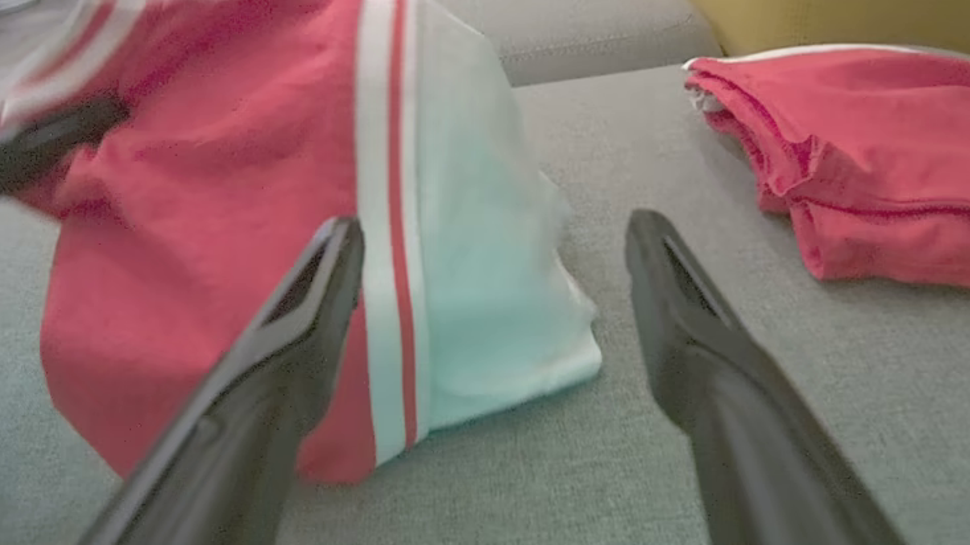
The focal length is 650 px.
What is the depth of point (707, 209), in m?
0.292
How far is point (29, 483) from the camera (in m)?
0.211
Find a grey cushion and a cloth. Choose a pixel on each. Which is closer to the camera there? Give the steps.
Grey cushion: pixel (574, 8), depth: about 68.0 cm
Cloth: pixel (316, 98), depth: about 18.1 cm
Compare the depths: 18.1 < 68.0
Closer to the camera: cloth
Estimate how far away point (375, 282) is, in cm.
17.6
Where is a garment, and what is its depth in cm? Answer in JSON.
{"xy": [945, 180], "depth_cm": 23.5}
